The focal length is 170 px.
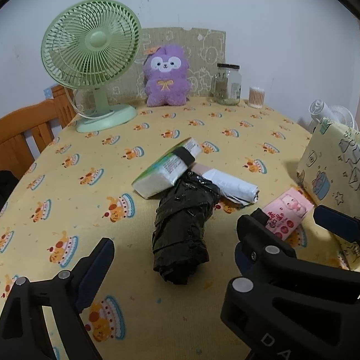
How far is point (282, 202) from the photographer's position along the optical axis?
0.538 ft

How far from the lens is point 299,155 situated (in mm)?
267

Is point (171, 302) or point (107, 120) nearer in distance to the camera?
point (171, 302)

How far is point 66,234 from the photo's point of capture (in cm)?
14.7

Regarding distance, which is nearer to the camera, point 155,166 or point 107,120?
point 155,166

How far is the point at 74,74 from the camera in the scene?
9.41 inches

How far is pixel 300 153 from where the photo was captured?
0.903 ft

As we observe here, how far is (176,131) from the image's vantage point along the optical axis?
32.7 centimetres

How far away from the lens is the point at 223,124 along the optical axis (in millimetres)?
360

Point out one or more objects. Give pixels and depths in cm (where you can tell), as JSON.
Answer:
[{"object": "pink wipes pack", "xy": [287, 216], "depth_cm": 14.9}, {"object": "purple plush", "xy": [166, 77], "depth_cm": 44.0}, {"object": "black bag roll", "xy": [182, 224], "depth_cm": 12.3}, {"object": "green fan", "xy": [91, 55]}, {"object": "green-white tissue pack", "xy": [168, 171], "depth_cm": 15.4}, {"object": "white bag roll", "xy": [232, 185], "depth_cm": 17.3}]

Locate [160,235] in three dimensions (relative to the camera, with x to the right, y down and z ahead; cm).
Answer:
(-1.5, 4.3, 12.9)

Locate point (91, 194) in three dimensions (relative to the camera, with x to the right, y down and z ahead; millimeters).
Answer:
(-112, 17, 194)

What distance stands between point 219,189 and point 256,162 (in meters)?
0.111

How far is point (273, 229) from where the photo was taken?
143 mm

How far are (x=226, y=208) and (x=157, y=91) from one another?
42.5 cm

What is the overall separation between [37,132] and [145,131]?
55.4cm

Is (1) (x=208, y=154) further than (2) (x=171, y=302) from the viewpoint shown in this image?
Yes

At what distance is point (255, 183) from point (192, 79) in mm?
511
